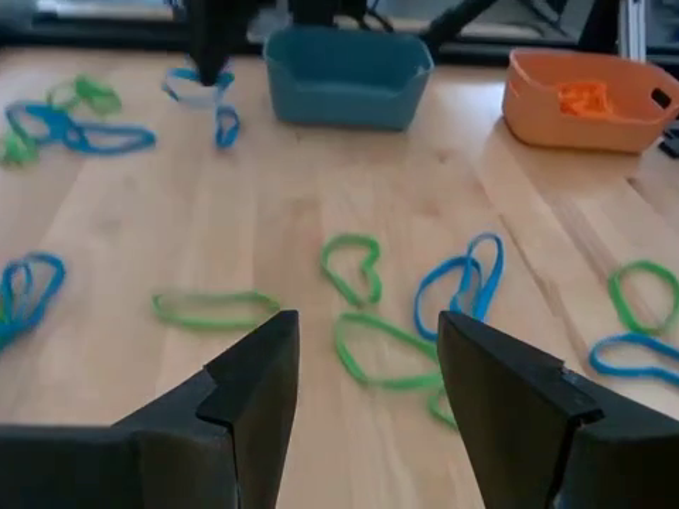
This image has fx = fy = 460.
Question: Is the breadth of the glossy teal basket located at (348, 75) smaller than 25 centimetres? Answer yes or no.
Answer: Yes

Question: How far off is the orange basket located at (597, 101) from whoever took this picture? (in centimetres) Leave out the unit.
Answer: 43.9

